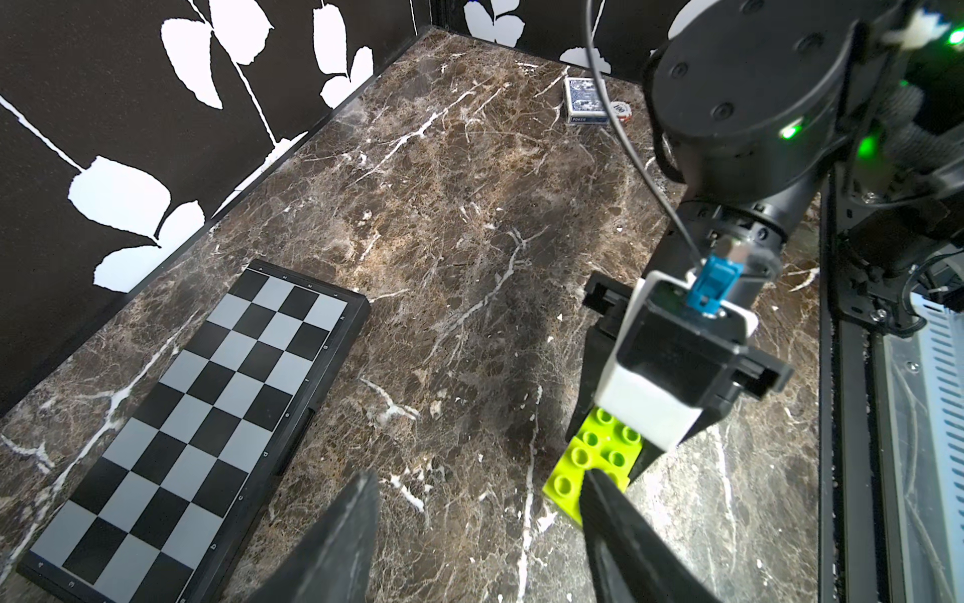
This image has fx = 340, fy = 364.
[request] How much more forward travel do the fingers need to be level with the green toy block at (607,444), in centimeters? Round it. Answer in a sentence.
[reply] The forward distance from the fingertips along the tool axis to the green toy block at (607,444) is 7cm.
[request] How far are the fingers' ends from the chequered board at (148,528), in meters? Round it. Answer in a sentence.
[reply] The distance separating the chequered board at (148,528) from the fingertips is 0.32m.
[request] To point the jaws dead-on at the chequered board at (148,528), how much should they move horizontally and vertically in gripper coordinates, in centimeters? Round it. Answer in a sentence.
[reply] To line the gripper up with the chequered board at (148,528) in its own frame, it should move 25cm left and 18cm down.
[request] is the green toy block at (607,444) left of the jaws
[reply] No.
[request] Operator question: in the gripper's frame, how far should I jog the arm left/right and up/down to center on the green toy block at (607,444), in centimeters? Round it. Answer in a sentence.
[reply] The alignment correction needed for the green toy block at (607,444) in the tool frame is 8cm right and 7cm down.
